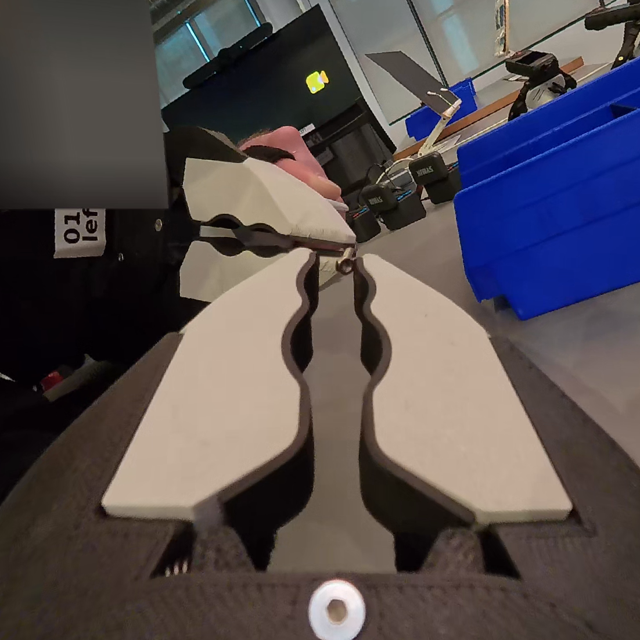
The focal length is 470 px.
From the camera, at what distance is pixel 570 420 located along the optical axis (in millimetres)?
77

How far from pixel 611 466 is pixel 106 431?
0.078 metres

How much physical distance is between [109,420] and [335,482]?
8.32 inches

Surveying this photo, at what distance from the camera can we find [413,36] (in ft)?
14.741

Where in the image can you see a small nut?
(344, 264)

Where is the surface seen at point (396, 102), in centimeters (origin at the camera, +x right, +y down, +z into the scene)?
(81.4, -229.1, 469.3)

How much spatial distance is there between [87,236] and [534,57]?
842 mm

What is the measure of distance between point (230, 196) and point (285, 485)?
138mm

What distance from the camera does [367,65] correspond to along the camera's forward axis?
15.300 ft

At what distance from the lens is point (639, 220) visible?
0.258 m

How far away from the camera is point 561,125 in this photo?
41.2 cm

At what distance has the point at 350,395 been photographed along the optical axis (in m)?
0.351

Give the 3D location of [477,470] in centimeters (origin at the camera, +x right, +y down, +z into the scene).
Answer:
(2.4, 2.2, 7.1)

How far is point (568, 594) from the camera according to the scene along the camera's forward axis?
0.187 feet

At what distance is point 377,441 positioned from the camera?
0.246 feet
